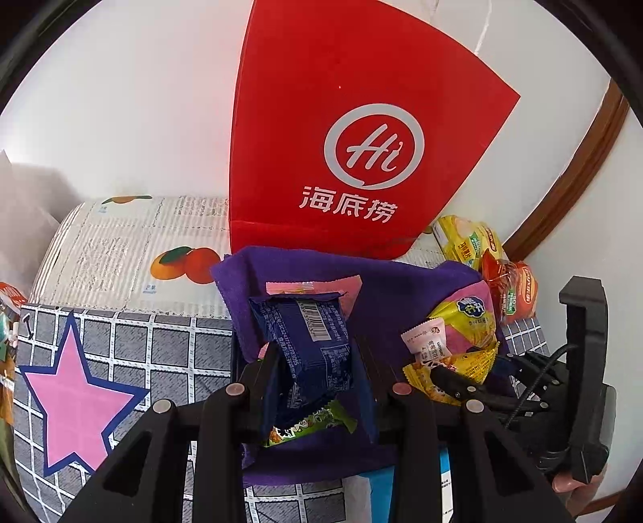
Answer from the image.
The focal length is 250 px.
Along the viewing axis, the spot at pixel (340, 226) lies beyond the spot at pixel (304, 343) by 147 mm.
The depth of the purple cloth @ (402, 290) is 287 mm.
The spot at pixel (418, 271) sits 287 mm from the camera.
